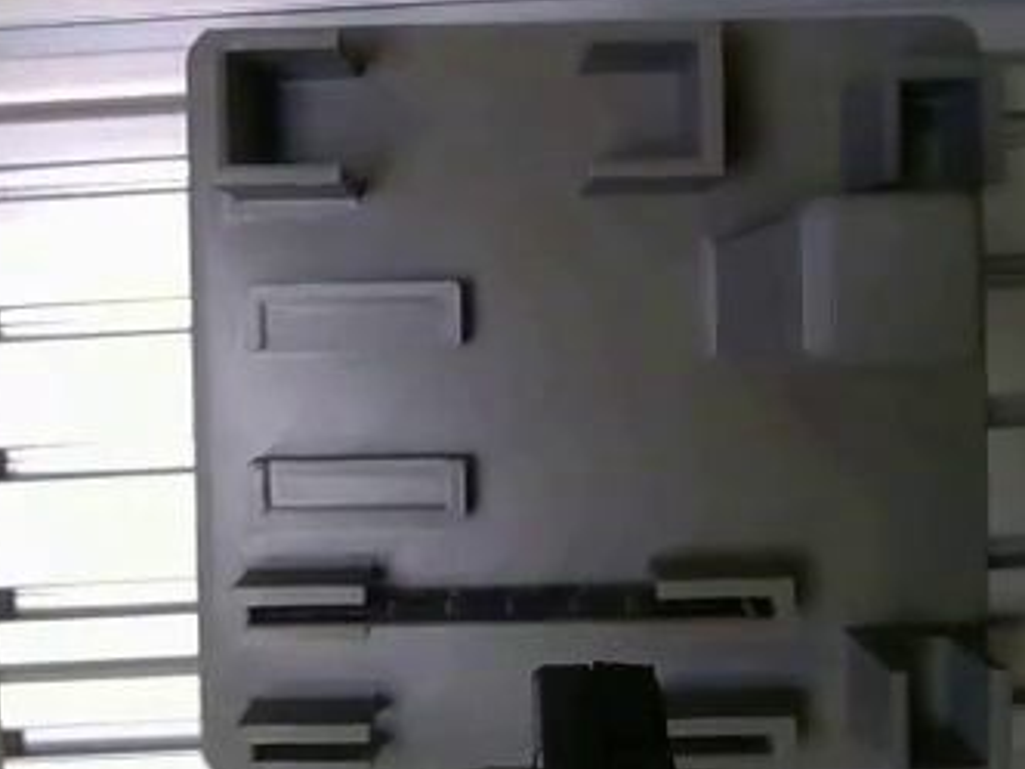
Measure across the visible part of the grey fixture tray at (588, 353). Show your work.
Actual size: about 21.5 cm
Edge pixels: (198, 414), (982, 399)
Size in pixels = sqrt((982 - 198)^2 + (414 - 399)^2) = 784 px
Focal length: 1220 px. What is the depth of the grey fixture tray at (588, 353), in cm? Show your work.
Depth = focal length * actual size / size in pixels = 1220 * 21.5 / 784 = 33.5 cm
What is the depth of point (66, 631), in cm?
34.2
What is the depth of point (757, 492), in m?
0.334
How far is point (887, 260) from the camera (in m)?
0.196
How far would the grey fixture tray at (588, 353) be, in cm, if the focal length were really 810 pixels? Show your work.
Depth = focal length * actual size / size in pixels = 810 * 21.5 / 784 = 22.2 cm
